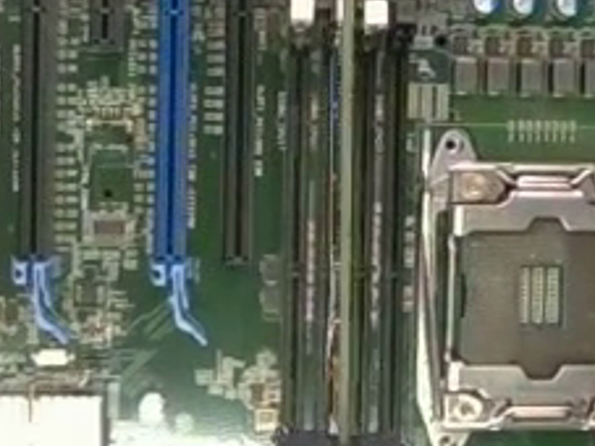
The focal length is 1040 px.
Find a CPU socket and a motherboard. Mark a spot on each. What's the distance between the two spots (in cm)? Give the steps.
CPU socket: at (543, 337), depth: about 32.5 cm
Motherboard: at (211, 142), depth: about 32.0 cm
Offset in the image plane: about 12.1 cm
Depth offset = 32.5 - 32.0 = 0.5 cm
Distance = sqrt(offset in the image plane^2 + depth offset^2) = sqrt(12.1^2 + 0.5^2) = 12.1 cm
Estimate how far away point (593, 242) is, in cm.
32.6
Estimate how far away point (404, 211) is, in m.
0.323
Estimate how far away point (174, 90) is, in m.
0.316
